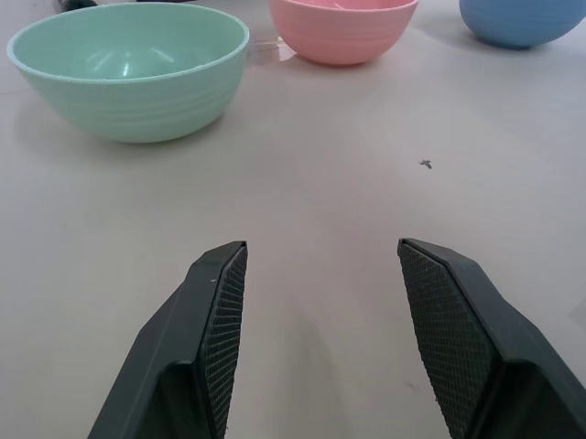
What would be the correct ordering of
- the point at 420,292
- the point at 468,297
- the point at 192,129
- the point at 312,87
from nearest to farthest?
the point at 468,297
the point at 420,292
the point at 192,129
the point at 312,87

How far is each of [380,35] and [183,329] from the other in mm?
305

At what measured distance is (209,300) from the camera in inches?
2.73

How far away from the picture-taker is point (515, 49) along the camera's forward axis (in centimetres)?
38.4

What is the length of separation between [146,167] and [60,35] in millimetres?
130

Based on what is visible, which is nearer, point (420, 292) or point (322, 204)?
point (420, 292)

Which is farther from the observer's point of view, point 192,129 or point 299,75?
point 299,75

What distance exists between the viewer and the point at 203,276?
0.076 m

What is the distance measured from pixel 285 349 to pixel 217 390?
0.216 ft

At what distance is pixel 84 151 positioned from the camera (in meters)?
0.223

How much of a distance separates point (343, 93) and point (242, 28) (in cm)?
9.8

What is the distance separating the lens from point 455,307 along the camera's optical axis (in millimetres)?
69

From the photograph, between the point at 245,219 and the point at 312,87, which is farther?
the point at 312,87

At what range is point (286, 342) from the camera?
0.434 feet

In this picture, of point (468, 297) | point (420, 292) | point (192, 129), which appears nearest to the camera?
point (468, 297)

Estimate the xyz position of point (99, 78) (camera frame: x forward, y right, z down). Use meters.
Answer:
(0.266, -0.143, -0.107)

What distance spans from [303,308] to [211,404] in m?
0.080

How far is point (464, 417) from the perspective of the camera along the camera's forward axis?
0.067 meters

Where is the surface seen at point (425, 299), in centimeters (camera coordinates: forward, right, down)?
(8.6, 3.1, 1.8)

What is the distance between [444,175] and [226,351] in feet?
0.611

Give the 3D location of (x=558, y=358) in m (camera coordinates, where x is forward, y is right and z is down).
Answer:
(0.058, 0.043, 0.022)

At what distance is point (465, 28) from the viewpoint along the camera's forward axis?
1.405ft

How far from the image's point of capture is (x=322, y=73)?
322mm
